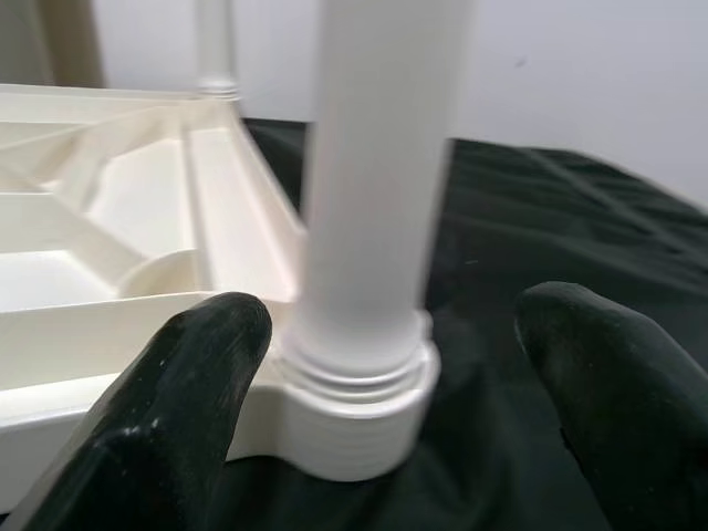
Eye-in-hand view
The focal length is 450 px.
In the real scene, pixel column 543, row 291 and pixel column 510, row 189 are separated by 35.8 cm, point to point.
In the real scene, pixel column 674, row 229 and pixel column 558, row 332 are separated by 38.1 cm, point to point.
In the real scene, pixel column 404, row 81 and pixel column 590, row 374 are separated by 7.0 cm, point to point.
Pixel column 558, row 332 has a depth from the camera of 8.4 cm.
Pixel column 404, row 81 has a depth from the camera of 9.9 cm.
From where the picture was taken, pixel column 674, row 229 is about 38.1 cm away.
